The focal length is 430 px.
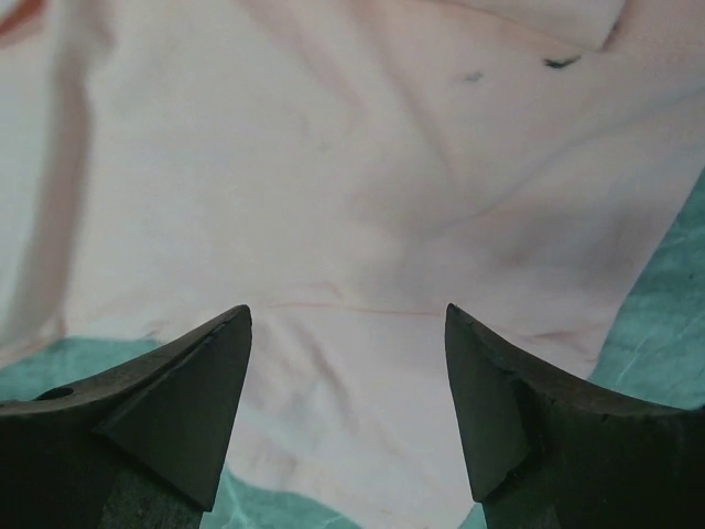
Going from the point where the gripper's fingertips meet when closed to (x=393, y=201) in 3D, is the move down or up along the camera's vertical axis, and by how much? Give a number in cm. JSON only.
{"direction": "up", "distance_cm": 4.5}

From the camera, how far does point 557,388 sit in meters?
0.078

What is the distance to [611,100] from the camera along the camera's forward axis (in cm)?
15.2

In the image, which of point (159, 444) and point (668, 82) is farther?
point (668, 82)

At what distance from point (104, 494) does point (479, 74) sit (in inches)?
6.54

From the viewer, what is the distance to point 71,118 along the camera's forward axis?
0.743ft

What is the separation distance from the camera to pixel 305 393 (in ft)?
0.812

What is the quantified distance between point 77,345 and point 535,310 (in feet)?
0.968

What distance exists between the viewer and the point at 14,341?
31.8 cm

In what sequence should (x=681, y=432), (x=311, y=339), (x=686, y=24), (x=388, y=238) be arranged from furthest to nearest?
(x=311, y=339) > (x=388, y=238) > (x=686, y=24) > (x=681, y=432)

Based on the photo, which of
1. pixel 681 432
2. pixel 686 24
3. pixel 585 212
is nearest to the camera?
pixel 681 432

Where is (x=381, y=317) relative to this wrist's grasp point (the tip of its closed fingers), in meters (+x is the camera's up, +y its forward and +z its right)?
(-0.009, 0.065, 0.015)

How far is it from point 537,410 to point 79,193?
26.5 cm

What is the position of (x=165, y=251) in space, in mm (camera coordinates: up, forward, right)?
(6, 241, -109)

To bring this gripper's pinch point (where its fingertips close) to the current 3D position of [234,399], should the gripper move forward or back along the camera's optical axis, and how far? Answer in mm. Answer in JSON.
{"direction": "back", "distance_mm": 19}

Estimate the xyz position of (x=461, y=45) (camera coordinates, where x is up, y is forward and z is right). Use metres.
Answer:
(0.081, 0.160, 0.037)

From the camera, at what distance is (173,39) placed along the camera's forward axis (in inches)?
7.61

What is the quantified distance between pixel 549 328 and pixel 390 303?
7.2 cm

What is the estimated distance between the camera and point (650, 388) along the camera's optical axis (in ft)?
0.610

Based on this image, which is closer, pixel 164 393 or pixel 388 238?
pixel 164 393

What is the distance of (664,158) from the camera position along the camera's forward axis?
0.154m

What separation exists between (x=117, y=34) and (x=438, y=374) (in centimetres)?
22.4

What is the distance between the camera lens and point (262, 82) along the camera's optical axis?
0.188 m

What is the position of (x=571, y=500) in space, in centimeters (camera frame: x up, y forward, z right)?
(-3.5, 6.3, 3.1)

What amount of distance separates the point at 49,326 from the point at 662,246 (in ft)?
1.191

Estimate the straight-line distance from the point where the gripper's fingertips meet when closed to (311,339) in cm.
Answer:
8.9

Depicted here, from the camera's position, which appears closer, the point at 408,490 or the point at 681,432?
the point at 681,432
